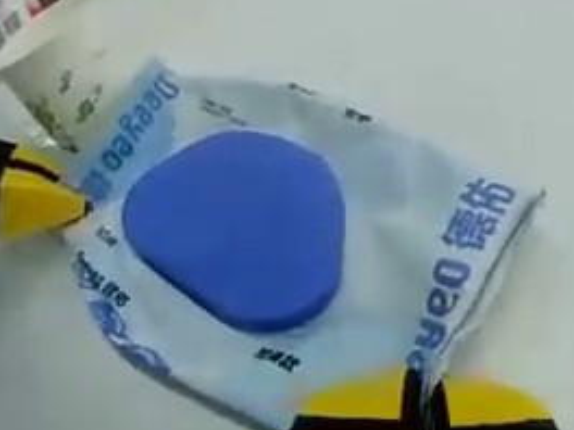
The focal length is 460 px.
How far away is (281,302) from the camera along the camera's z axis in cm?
14.5

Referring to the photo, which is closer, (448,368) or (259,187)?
(448,368)

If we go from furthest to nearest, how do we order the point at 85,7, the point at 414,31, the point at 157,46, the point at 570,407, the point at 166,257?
the point at 157,46 > the point at 414,31 > the point at 85,7 > the point at 166,257 > the point at 570,407

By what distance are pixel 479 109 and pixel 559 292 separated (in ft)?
0.308

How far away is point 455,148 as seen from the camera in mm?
174

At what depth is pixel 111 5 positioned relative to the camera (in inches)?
18.41

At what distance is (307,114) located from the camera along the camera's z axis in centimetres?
19.1

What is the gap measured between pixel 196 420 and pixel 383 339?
2.72 inches

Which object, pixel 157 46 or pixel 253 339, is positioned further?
pixel 157 46

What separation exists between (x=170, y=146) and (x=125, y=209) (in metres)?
0.039

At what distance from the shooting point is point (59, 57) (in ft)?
0.661

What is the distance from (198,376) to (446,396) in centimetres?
8.1

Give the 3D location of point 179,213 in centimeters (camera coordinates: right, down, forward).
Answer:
(-4.4, 0.0, 18.5)

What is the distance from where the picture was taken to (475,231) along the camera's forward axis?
13.1 centimetres

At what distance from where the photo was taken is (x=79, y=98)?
0.723 ft

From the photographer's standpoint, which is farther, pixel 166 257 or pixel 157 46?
pixel 157 46

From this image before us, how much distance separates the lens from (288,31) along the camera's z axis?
28.0 centimetres

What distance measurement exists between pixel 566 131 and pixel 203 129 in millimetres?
164

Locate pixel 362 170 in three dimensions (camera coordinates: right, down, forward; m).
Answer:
(0.027, -0.016, 0.167)

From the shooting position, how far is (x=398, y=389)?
0.097m

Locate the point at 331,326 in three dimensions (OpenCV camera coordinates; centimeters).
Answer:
(1.3, 3.4, 13.8)

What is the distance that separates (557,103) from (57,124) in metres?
0.252

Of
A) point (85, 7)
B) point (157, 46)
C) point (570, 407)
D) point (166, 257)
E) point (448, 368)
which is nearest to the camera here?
point (570, 407)
